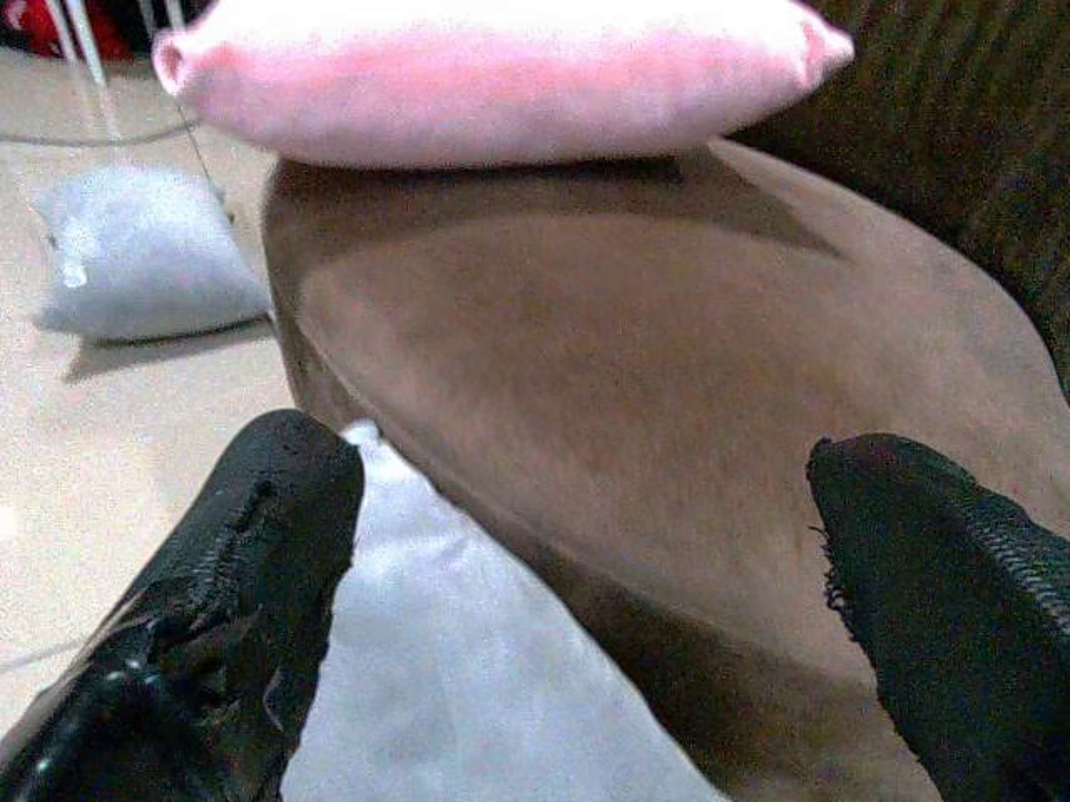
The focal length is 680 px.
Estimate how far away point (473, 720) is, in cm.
28.4
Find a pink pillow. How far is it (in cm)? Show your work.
Position in the image: (325, 82)
Edges: (164, 84), (818, 84)
Apparent size = 818 - 164 = 654 px
Actual size: about 37.8 cm
Distance = focal length * actual size / apparent size = 680 * 37.8 / 654 = 39.3 cm
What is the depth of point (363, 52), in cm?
36.8
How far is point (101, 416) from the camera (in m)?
0.845
